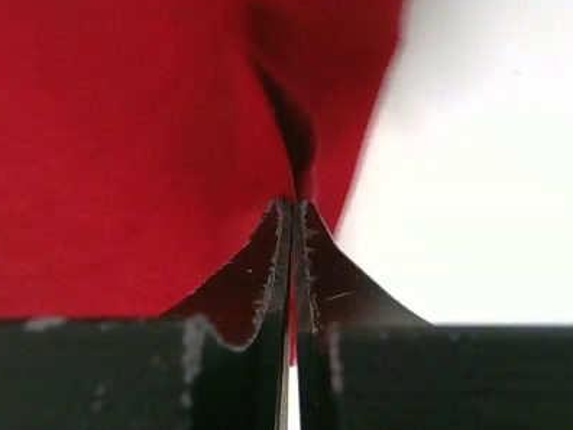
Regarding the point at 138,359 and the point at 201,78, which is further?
the point at 201,78

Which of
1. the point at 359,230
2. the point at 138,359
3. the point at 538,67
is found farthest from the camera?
the point at 359,230

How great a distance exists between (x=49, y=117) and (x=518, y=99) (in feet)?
0.591

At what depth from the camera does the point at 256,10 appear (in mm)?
190

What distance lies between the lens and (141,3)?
0.635ft

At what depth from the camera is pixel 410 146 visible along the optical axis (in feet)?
0.702

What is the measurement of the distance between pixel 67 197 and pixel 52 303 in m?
0.088

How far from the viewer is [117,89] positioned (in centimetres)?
21.6

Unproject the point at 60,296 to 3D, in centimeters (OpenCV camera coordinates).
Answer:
(-12.2, 4.3, 31.6)

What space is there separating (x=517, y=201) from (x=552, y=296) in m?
0.048

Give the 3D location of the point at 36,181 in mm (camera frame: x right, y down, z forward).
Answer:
(-112, -15, 261)

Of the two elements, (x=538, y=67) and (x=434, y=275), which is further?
(x=434, y=275)

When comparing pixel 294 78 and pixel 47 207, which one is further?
pixel 47 207

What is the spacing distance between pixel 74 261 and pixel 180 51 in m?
0.139

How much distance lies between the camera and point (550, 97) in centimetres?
18.9

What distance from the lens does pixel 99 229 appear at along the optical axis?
0.270 meters

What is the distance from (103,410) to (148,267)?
0.805ft

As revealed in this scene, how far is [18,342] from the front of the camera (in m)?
0.041

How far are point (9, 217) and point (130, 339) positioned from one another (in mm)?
277

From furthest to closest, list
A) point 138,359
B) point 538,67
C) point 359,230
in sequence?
point 359,230 > point 538,67 > point 138,359

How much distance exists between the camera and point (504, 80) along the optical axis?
0.624 ft

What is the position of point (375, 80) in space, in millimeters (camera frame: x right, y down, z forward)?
(31, -47, 197)

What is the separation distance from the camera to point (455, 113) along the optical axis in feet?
0.661
